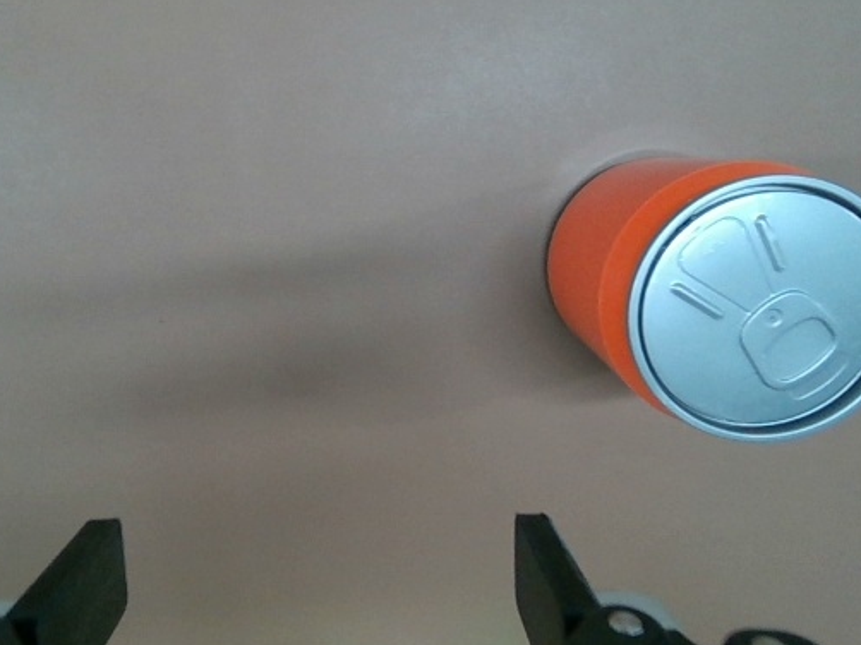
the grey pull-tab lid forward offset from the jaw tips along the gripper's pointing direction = 9.2 inches
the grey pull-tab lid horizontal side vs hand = right
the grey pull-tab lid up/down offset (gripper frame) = 0.4 inches up
